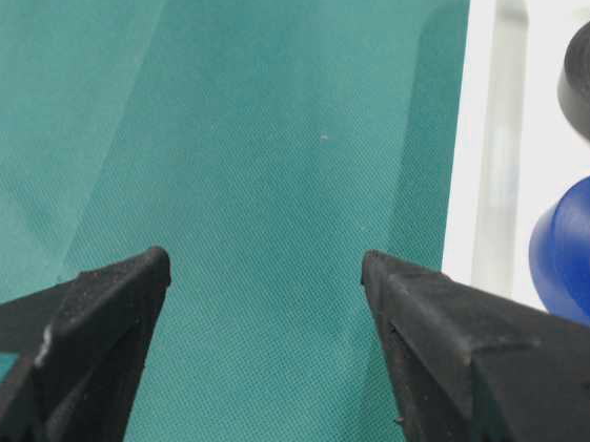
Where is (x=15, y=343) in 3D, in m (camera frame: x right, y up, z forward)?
(-0.037, -0.016, 0.090)

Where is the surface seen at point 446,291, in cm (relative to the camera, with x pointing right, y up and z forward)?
(2.6, -1.2, 11.8)

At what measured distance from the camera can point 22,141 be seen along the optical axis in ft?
0.912

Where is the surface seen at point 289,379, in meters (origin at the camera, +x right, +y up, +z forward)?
(-0.002, -0.059, 0.252)

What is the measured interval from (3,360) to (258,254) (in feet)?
0.620

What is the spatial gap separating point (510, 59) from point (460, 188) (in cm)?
11.3

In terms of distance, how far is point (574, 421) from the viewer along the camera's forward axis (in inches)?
3.09

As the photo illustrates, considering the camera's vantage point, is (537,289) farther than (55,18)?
No

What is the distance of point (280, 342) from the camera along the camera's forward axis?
25.8 cm

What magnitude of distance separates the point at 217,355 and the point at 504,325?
0.552ft

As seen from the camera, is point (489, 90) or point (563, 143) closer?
point (489, 90)

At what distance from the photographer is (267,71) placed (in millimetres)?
309

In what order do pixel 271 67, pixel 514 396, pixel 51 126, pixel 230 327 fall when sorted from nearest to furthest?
1. pixel 514 396
2. pixel 230 327
3. pixel 51 126
4. pixel 271 67

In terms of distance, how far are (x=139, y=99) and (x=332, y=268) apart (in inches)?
4.36

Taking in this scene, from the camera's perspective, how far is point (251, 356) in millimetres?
254

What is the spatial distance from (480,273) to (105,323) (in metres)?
0.198

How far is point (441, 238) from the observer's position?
285 mm

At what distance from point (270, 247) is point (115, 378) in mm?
152

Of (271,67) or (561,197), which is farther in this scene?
(271,67)

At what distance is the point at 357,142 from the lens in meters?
0.300

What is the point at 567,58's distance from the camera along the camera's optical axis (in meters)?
0.309

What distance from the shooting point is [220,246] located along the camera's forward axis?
0.890 feet

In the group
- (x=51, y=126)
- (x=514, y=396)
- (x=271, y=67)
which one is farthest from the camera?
(x=271, y=67)
